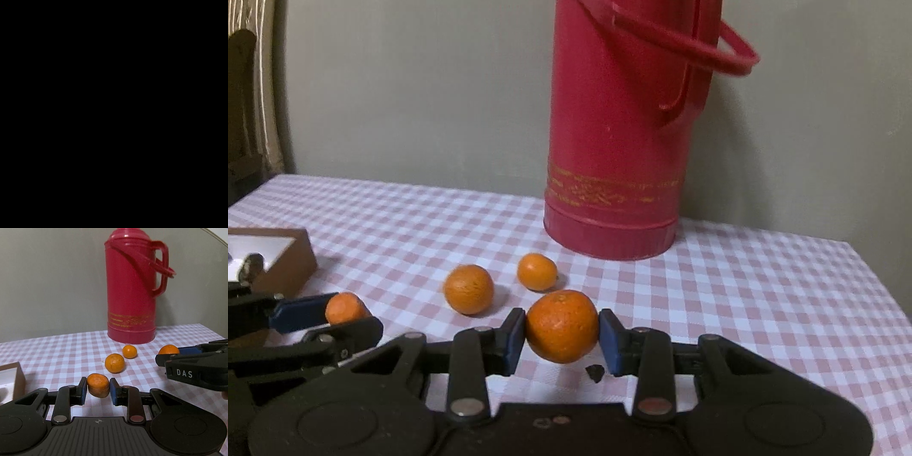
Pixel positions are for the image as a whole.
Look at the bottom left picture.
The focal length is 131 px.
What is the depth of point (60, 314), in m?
0.447
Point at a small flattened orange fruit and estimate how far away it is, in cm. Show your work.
Pixel: (98, 387)
Edges: (98, 373), (98, 397)
Span in pixels = 397 - 373 = 24 px
Real span ≈ 2.7 cm
Depth = focal length * real span / span in pixels = 131 * 2.7 / 24 = 14.7 cm
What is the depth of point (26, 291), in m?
0.391
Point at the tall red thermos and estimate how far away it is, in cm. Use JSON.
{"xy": [131, 298], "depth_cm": 29.9}
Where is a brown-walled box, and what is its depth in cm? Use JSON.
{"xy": [19, 378], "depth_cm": 19.5}
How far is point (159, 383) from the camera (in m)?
0.215
